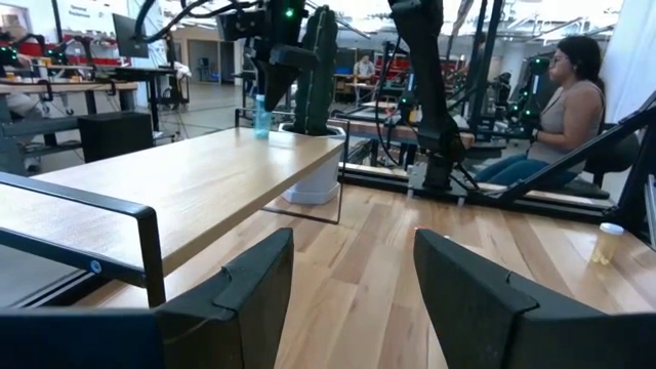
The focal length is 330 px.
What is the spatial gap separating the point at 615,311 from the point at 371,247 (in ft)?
1.002

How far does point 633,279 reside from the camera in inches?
18.30

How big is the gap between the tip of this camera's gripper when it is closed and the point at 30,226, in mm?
221

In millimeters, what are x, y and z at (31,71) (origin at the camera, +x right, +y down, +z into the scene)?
(-2568, -998, 2825)

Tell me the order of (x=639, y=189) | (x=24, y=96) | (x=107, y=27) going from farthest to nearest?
(x=107, y=27)
(x=24, y=96)
(x=639, y=189)

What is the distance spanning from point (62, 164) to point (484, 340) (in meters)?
3.959

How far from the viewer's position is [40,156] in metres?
2.939

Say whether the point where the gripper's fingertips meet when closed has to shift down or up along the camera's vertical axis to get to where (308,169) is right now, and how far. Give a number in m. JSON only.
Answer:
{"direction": "up", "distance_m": 0.039}

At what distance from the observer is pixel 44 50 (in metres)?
3.198

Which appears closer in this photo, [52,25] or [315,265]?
[315,265]

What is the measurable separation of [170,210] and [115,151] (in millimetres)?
3288

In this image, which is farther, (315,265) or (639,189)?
(639,189)

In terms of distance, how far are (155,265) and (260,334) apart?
0.124 meters

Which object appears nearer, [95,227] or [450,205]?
[95,227]

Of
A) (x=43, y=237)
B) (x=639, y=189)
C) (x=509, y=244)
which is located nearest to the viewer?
(x=43, y=237)

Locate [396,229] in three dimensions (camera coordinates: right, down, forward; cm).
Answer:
(11.3, 7.1, 57.0)

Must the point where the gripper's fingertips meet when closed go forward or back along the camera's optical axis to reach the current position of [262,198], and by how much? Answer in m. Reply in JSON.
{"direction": "forward", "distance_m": 0.172}

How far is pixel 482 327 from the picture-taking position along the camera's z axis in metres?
0.070

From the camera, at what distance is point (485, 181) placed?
74.9 centimetres

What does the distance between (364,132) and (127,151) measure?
245.9cm

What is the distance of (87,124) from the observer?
2.833 meters

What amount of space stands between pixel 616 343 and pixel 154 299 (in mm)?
187

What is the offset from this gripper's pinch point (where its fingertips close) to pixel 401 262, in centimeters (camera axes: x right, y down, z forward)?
(8.9, 8.7, 35.6)

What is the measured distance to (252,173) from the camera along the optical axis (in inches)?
13.01

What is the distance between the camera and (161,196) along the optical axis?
0.262m

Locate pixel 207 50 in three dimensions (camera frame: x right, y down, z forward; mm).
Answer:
(-1813, -2021, 4883)

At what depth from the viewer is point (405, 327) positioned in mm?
347
